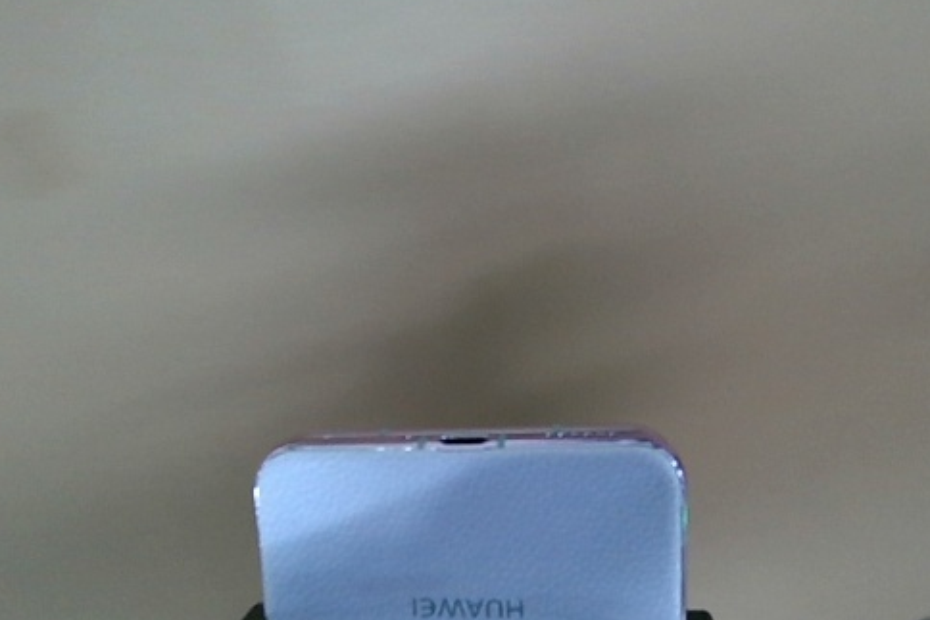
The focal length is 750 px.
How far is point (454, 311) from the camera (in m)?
0.326
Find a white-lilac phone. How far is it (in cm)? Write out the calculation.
Position in the image: (477, 588)
Edges: (268, 617), (683, 617)
Size in pixels = 683 - 268 = 415 px
Real size ≈ 7.2 cm
Distance = focal length × real size / size in pixels = 750 × 7.2 / 415 = 13.0 cm
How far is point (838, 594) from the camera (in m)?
0.412
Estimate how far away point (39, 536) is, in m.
0.340
